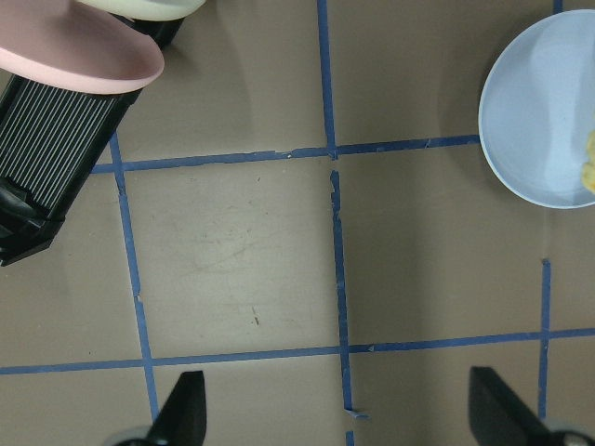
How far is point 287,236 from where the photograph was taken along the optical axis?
498 mm

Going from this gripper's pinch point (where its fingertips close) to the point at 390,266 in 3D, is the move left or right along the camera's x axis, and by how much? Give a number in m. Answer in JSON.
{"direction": "right", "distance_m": 0.093}

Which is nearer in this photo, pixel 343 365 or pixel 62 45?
pixel 62 45

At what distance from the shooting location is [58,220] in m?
0.487

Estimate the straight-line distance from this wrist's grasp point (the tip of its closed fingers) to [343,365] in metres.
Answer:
0.389

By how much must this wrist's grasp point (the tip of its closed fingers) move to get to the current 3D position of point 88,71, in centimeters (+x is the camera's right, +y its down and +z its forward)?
(-17.3, -17.4, 16.6)

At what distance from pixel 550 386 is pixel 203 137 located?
1.692ft

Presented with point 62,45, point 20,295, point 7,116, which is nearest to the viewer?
point 62,45

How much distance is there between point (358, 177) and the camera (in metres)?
0.484

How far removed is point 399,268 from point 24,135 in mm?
440

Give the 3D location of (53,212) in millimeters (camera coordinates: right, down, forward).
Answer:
(-274, -14, 479)

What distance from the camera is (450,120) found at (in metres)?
0.472

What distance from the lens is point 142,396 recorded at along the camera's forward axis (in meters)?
0.540

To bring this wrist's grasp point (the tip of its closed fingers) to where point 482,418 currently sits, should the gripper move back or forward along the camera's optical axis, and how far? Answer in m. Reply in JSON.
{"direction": "back", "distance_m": 0.025}

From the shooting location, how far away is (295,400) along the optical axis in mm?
539

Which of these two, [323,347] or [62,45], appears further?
[323,347]

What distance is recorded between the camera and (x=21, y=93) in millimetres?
455

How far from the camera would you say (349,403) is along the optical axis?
21.21 inches

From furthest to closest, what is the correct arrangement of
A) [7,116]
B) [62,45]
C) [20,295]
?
[20,295], [7,116], [62,45]

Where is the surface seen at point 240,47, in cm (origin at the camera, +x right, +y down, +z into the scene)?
(-6.3, -18.8, 45.8)

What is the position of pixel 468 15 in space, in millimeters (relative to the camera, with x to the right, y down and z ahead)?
(176, -219, 450)

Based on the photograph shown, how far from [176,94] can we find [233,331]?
28.1 cm

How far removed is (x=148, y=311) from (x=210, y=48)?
1.017ft

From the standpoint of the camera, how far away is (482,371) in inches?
5.46

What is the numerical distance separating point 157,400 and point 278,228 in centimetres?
27.0

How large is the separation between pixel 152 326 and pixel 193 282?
77 mm

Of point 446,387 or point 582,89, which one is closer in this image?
point 582,89
